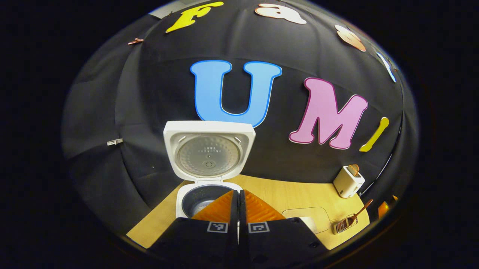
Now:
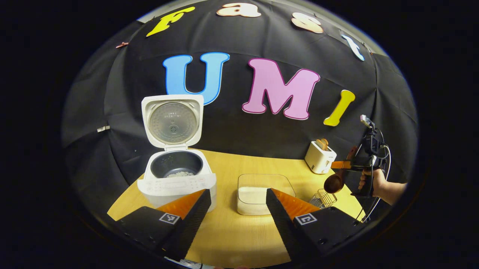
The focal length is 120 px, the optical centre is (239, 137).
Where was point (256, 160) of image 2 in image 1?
[289, 186]
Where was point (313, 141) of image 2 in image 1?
[344, 166]
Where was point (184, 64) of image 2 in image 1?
[221, 73]
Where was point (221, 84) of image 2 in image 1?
[269, 105]
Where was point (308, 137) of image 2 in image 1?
[341, 162]
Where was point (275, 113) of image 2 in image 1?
[322, 143]
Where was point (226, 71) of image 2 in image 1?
[275, 89]
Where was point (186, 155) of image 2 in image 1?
[220, 189]
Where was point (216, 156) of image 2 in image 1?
[247, 180]
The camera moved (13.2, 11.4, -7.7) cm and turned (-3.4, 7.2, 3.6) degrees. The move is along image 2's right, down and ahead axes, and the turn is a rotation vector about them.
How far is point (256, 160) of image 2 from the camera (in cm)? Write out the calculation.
Same point in image 1: (289, 186)
Lens distortion: too large to triangulate
Estimated depth ≈ 75.4 cm
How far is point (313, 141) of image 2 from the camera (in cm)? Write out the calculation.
Same point in image 1: (344, 166)
Lens distortion: too large to triangulate
Estimated depth ≈ 67.0 cm
